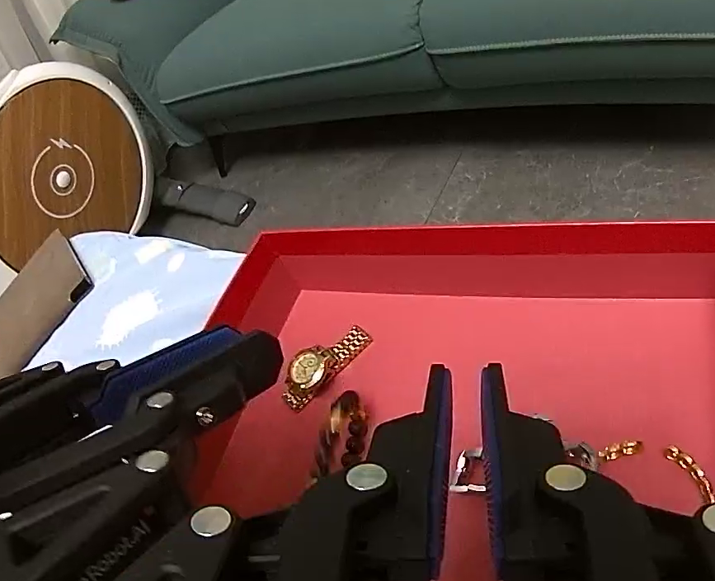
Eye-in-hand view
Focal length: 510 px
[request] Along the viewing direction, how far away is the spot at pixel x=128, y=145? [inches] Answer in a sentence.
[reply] The camera is separated from the spot at pixel x=128, y=145 by 43.3 inches.
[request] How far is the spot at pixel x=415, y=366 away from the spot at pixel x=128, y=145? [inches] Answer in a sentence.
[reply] The real-world distance between the spot at pixel x=415, y=366 and the spot at pixel x=128, y=145 is approximately 43.6 inches.
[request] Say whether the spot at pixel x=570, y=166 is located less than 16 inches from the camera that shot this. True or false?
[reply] false
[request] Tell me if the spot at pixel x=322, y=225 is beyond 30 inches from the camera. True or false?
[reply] true
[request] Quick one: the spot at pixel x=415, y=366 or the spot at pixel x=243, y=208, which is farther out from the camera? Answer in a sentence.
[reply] Of the two, the spot at pixel x=243, y=208 and the spot at pixel x=415, y=366, the farther is the spot at pixel x=243, y=208.
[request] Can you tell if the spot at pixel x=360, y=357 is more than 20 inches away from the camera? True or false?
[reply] false
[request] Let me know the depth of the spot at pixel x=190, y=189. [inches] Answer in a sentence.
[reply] The distance from the camera to the spot at pixel x=190, y=189 is 49.1 inches.
